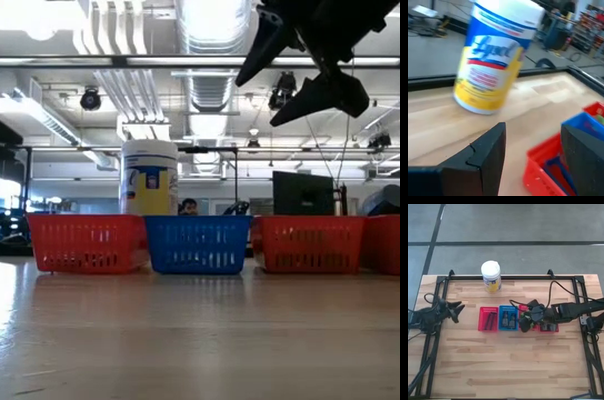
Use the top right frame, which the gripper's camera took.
**Question:** How far across, left or right, is the white yellow-labelled canister at 494,54 from the jaws?
**Answer:** It comes to 0.050 m to the left.

**Question:** What advance is still needed to bring the fingertips level with the white yellow-labelled canister at 494,54?
**Answer:** Approx. 0.209 m.

**Question:** Work out whether, in its camera frame, the gripper shifts up or down to point straight at the white yellow-labelled canister at 494,54.
**Answer:** Should be up.

